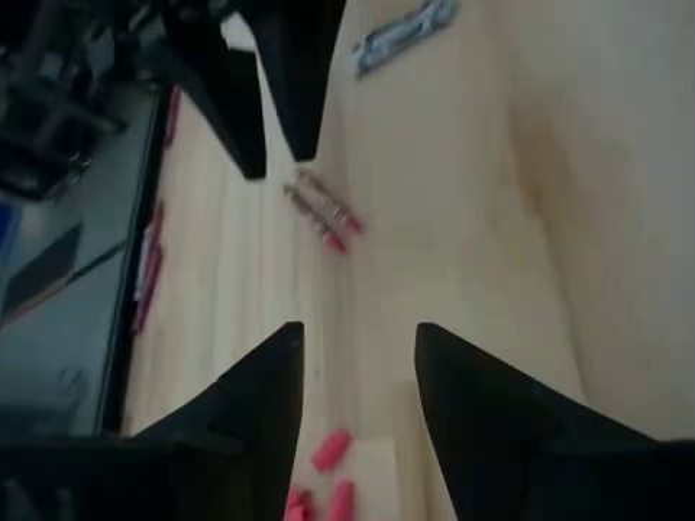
How far would I have to move to get from point 264,361 to point 67,216 in a straight line? In centimetres, please. Round it. Just the number. Answer: 416
Work out how far point 535,251 is from the camera's viewpoint. In centimetres, please. Round it. Just the number. Answer: 22
Depth of point 264,361 from the viewer? In centimetres, please. Round it. Just the number. Answer: 8
Tell me the distance from the camera to point 543,307. In centimetres, please. Round it. Just the number. Answer: 21
Depth reading at point 530,28? In centimetres, please. Round it. Just the number. Answer: 27
Distance of point 535,251 relative to point 306,132? In centimetres, please. Round it. Just the number. Answer: 12
Determine whether point 31,107 is positioned at a distance of less than 200 cm from the camera. Answer: no
Depth ordering question: point 306,132 in front of point 67,216 relative to the camera? Answer: yes
